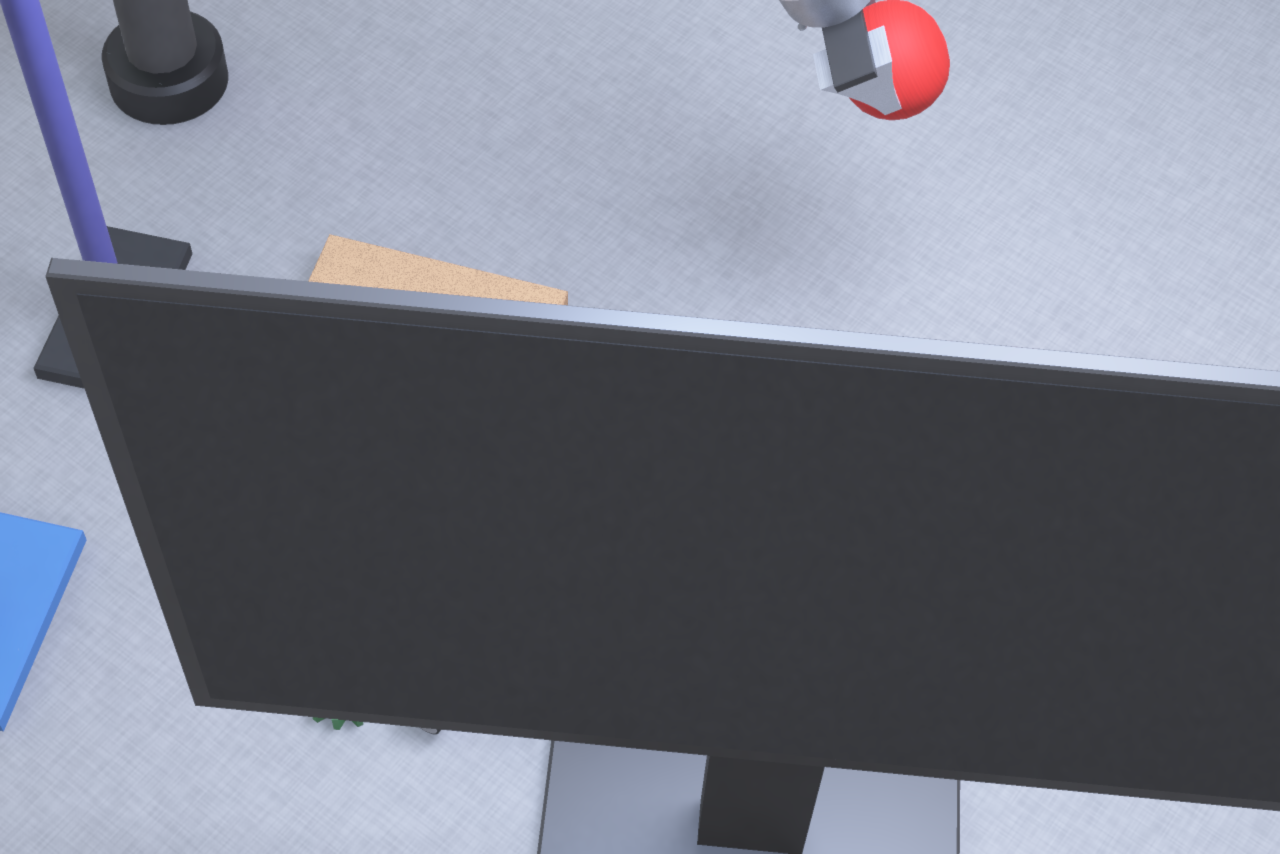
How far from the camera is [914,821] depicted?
3.579 feet

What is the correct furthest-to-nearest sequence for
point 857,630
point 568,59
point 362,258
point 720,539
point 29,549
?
1. point 568,59
2. point 362,258
3. point 29,549
4. point 857,630
5. point 720,539

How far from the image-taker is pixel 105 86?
136.5 centimetres

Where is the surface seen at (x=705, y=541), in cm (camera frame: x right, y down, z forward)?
(2.5, 4.4, 79.5)

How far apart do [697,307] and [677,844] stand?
1.164ft

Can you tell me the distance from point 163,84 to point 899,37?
1.617 ft

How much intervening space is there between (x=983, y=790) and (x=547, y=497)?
434 millimetres

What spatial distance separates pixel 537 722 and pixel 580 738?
0.024 meters

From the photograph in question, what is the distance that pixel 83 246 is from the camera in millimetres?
1191

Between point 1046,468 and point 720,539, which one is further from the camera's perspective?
point 720,539

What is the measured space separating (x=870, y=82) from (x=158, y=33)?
48.3 cm

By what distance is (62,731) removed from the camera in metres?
1.115

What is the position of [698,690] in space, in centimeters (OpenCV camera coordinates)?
(2.6, 11.5, 90.4)

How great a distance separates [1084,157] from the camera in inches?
53.42

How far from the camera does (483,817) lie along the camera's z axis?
3.594 feet

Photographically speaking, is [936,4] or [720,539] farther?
[936,4]

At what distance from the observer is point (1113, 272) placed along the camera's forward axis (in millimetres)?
1306

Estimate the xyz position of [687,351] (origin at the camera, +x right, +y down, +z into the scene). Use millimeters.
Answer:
(16, -25, 691)

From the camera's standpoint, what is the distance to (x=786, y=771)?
99.2 cm

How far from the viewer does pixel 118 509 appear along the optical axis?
3.906 ft

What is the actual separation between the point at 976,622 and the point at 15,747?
0.554 meters

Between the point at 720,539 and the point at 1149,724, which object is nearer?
the point at 720,539

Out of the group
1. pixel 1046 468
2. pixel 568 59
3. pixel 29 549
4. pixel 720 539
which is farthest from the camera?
pixel 568 59
